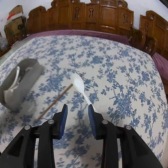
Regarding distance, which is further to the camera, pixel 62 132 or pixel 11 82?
pixel 11 82

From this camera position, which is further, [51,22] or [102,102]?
[51,22]

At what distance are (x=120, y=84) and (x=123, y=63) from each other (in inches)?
5.03

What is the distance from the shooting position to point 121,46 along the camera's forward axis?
0.431 meters

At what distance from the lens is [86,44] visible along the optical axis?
420 mm

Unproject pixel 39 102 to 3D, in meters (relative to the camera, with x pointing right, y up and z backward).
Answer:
(-0.134, -0.055, -0.208)

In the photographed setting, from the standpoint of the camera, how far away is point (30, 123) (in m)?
0.167

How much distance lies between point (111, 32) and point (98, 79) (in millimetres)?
1009

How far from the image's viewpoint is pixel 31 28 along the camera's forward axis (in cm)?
117.7

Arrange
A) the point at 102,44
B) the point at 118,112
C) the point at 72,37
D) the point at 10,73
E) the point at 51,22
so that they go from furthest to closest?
the point at 51,22
the point at 72,37
the point at 102,44
the point at 10,73
the point at 118,112

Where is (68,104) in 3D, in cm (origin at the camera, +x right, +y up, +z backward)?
(-4.3, -5.6, -20.7)

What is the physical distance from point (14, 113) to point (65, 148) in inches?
7.95

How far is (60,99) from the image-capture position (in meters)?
0.216

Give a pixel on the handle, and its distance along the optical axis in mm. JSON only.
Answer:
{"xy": [87, 99], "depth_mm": 215}

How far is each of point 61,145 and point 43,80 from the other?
21.8 centimetres

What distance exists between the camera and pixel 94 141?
14.9cm

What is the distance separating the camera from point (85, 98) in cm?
21.9

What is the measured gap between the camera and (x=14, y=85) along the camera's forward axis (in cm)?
22.9
